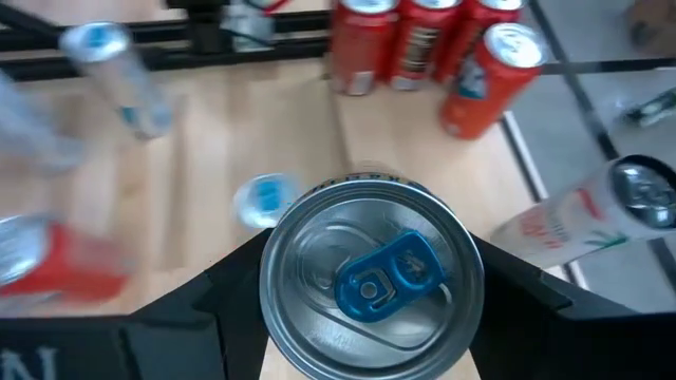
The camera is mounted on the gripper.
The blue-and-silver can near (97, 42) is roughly 52 mm across.
